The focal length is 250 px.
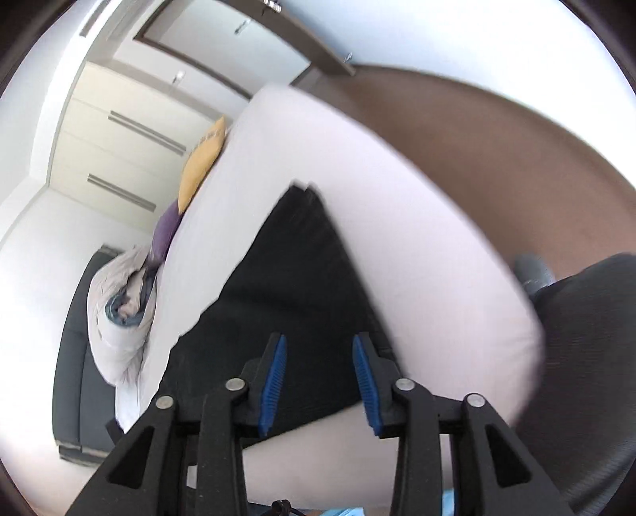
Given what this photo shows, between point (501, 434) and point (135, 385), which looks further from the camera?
point (135, 385)

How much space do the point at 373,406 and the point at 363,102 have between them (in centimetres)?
197.4

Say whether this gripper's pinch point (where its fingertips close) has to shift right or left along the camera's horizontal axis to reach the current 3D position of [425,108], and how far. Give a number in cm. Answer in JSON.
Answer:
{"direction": "right", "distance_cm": 59.3}

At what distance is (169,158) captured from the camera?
2.264 m

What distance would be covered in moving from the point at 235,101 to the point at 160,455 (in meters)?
3.648

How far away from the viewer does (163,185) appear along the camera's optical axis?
2.464 metres

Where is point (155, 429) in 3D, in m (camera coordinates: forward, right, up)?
(0.049, -0.048, -0.046)

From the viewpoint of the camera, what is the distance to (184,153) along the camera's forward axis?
2293 mm

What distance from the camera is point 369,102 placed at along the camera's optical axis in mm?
1436

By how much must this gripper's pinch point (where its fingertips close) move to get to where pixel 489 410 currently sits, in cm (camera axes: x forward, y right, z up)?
(-7.6, 5.1, -0.5)

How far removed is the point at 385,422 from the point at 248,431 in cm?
4.0

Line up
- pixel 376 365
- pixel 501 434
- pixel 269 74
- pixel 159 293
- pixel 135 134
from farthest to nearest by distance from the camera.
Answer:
pixel 269 74 → pixel 135 134 → pixel 159 293 → pixel 376 365 → pixel 501 434

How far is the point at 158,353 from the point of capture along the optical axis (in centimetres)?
78.6

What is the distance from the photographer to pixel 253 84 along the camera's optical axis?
272.1 cm

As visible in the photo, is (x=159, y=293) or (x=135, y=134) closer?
(x=159, y=293)

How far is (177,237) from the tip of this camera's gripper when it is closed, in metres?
1.172

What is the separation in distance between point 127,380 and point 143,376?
0.526ft

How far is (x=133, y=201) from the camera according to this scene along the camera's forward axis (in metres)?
2.411

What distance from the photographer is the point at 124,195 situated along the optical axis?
229.5 cm

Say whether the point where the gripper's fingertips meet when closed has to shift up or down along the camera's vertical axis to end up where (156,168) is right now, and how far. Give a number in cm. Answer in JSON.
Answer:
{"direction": "up", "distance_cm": 132.1}

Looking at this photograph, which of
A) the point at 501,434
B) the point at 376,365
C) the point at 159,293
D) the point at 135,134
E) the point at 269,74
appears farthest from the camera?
the point at 269,74

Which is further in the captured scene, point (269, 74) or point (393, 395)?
point (269, 74)

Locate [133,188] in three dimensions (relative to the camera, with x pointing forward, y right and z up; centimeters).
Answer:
(230.3, -235.7, 108.9)

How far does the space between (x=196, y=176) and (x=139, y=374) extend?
1.140m

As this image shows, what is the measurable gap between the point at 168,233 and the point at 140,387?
0.916 metres

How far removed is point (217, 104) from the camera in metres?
2.500

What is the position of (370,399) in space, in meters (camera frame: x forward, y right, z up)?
(0.071, 0.017, -0.040)
